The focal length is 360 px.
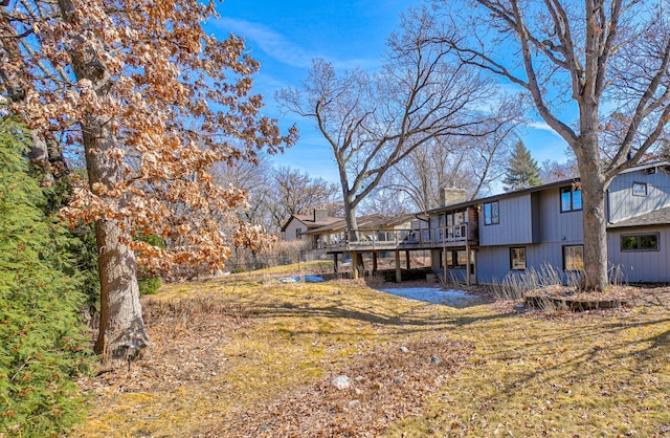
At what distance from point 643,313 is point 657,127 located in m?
4.82

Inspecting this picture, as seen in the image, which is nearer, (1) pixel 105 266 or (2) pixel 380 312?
(1) pixel 105 266

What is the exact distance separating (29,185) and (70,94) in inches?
58.4

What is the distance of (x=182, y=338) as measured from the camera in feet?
24.8

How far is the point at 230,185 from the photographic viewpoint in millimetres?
6371

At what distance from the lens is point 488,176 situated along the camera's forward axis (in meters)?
33.0

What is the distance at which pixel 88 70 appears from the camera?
20.5ft

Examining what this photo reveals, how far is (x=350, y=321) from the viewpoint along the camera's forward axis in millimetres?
9633

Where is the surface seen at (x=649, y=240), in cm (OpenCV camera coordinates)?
(1167, 80, 1335)

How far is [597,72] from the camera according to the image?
10.4 metres

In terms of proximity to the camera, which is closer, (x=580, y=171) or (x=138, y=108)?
(x=138, y=108)

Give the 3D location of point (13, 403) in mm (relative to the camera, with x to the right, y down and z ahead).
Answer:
(-2939, 1687, 3287)

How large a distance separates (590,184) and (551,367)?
21.8 ft

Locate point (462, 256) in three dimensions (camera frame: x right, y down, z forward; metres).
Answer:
(7.55, 2.21, 21.38)

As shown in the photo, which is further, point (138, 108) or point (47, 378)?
point (138, 108)

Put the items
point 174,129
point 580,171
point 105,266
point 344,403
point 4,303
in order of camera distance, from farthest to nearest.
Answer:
point 580,171
point 174,129
point 105,266
point 344,403
point 4,303

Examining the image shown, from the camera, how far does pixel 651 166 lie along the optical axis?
13805 mm

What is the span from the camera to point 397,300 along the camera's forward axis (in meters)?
13.0

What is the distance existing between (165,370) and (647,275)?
1607cm

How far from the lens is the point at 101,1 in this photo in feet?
19.8

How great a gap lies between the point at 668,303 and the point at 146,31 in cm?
1309

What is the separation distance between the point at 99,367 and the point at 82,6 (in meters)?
5.60

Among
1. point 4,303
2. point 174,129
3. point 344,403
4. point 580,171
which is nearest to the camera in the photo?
point 4,303
